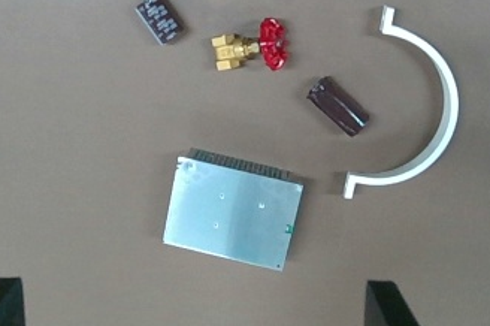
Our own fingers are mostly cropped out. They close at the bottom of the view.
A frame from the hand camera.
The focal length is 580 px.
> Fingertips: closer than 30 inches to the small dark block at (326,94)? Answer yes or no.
yes
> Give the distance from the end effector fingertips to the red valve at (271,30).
0.413 metres
